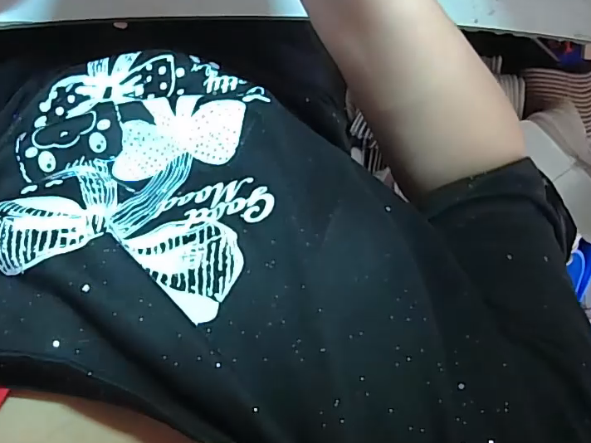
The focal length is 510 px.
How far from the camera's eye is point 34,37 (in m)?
0.400

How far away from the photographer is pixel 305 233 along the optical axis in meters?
0.210

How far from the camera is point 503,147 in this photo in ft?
1.013

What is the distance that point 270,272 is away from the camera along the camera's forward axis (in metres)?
0.209

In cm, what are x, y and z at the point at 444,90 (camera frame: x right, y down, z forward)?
(8.6, -6.8, 26.9)

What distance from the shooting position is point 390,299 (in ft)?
0.679

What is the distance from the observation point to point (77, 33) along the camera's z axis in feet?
1.297

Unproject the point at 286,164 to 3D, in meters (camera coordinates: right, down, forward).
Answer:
(-0.004, -0.027, 0.246)

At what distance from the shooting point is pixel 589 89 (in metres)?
0.878

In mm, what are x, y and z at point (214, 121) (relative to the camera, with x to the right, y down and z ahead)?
(-43, -53, 266)

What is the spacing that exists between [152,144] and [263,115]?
0.066 m

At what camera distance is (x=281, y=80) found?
43.2 centimetres

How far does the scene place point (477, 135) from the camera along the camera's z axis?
0.294 m
